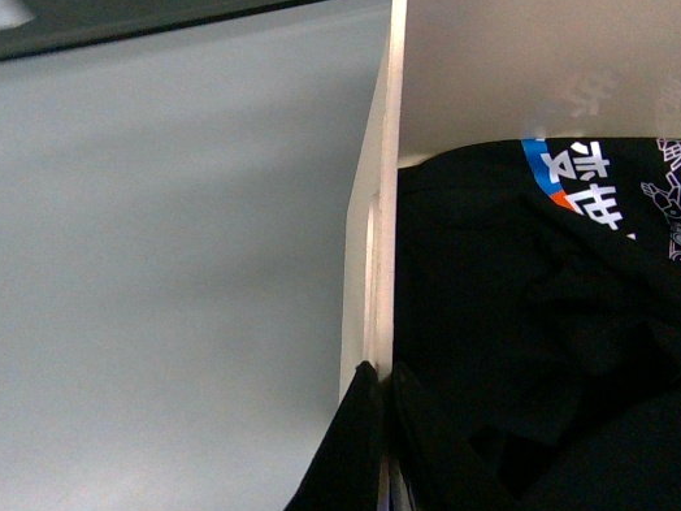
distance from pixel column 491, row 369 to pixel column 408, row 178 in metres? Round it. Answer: 0.12
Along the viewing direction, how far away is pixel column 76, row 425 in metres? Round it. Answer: 0.34
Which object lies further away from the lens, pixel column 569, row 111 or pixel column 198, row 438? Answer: pixel column 198, row 438
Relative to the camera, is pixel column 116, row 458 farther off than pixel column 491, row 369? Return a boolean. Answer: true
